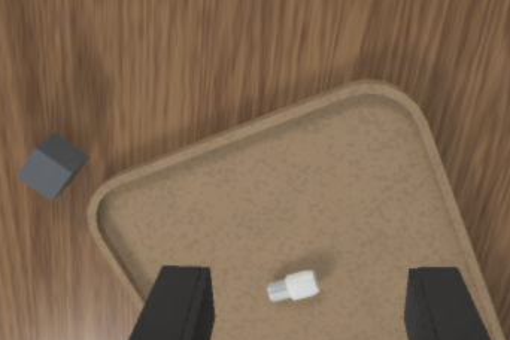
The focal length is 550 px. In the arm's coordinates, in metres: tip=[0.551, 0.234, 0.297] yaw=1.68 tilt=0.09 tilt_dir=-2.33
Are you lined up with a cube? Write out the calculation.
Cube: pixel (52, 166)
Where the gripper would land: (331, 58)
Offset right in the picture ≈ -0.172 m
Offset up in the picture ≈ -0.063 m
Picture right, in the arm's axes = (cos(yaw), sin(yaw)) = (cos(1.68), sin(1.68)) = (-0.109, 0.994)
Picture up, in the arm's axes = (-sin(yaw), cos(yaw)) = (-0.994, -0.109)
Move = offset right · picture right + offset up · picture up = -0.172 · (-0.109, 0.994) + (-0.063) · (-0.994, -0.109) = (0.081, -0.164) m
New position = tip + move = (0.551, 0.234) + (0.081, -0.164) = (0.632, 0.070) m
Length of the move = √(0.081² + (-0.164)²) = 0.183 m
Lined up (within 0.02 m)? 0.183 ≥ 0.02, so no
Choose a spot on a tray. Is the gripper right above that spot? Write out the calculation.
Tray: pixel (291, 213)
Where the gripper would land: (331, 58)
Offset right in the picture ≈ -0.026 m
Offset up in the picture ≈ -0.105 m
Picture right, in the arm's axes = (cos(yaw), sin(yaw)) = (cos(1.68), sin(1.68)) = (-0.109, 0.994)
Picture up, in the arm's axes = (-sin(yaw), cos(yaw)) = (-0.994, -0.109)
Move = offset right · picture right + offset up · picture up = -0.026 · (-0.109, 0.994) + (-0.105) · (-0.994, -0.109) = (0.107, -0.014) m
New position = tip + move = (0.551, 0.234) + (0.107, -0.014) = (0.658, 0.220) m
Length of the move = √(0.107² + (-0.014)²) = 0.108 m
Lined up (within 0.02 m)? 0.108 ≥ 0.02, so no
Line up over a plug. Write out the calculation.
Plug: pixel (294, 287)
Where the gripper would land: (331, 58)
Offset right in the picture ≈ -0.023 m
Offset up in the picture ≈ -0.155 m
Picture right, in the arm's axes = (cos(yaw), sin(yaw)) = (cos(1.68), sin(1.68)) = (-0.109, 0.994)
Picture up, in the arm's axes = (-sin(yaw), cos(yaw)) = (-0.994, -0.109)
Move = offset right · picture right + offset up · picture up = -0.023 · (-0.109, 0.994) + (-0.155) · (-0.994, -0.109) = (0.157, -0.006) m
New position = tip + move = (0.551, 0.234) + (0.157, -0.006) = (0.708, 0.228) m
Length of the move = √(0.157² + (-0.006)²) = 0.157 m
Already lined up (within 0.02 m)? 0.157 ≥ 0.02, so no
